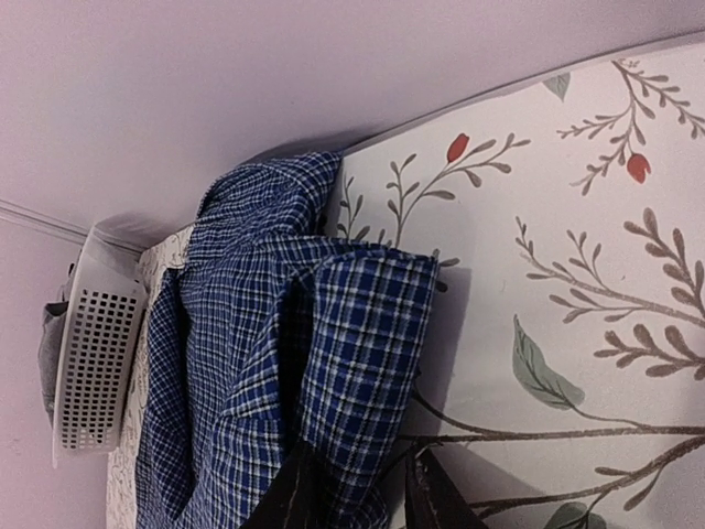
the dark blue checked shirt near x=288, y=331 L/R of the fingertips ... left
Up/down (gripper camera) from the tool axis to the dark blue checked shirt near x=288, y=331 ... up
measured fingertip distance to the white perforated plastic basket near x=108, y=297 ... 17 inches
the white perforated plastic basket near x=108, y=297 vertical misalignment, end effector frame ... 5 inches down
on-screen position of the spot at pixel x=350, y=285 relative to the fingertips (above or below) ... above
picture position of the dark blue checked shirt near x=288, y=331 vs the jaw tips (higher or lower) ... higher
